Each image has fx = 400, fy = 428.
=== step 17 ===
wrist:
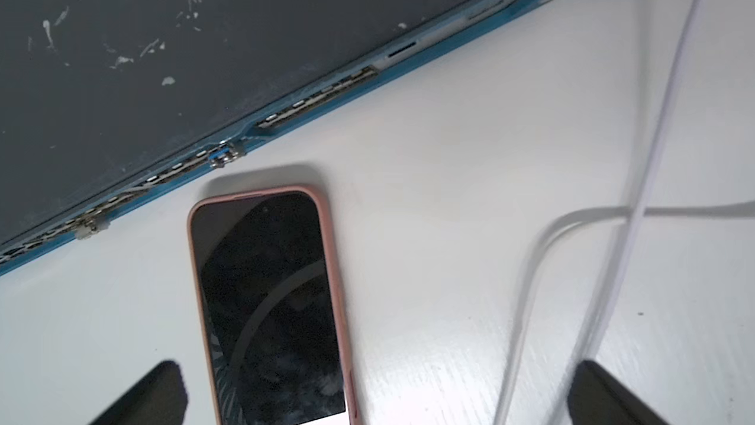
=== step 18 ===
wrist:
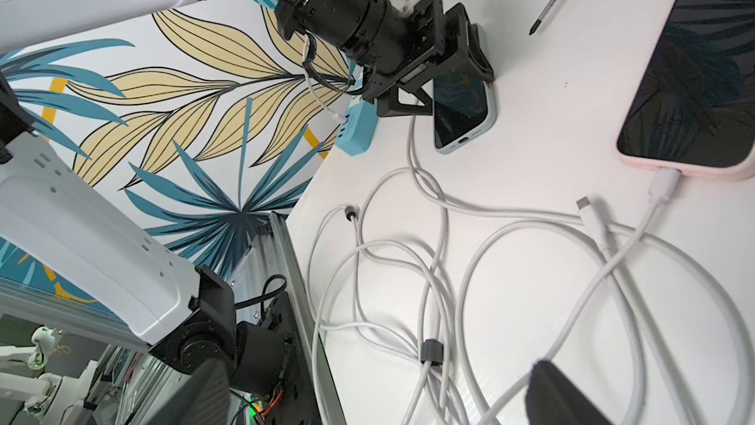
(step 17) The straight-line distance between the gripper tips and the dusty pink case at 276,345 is 12.2 cm.
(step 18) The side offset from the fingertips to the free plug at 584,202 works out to 13.8 cm to the right.
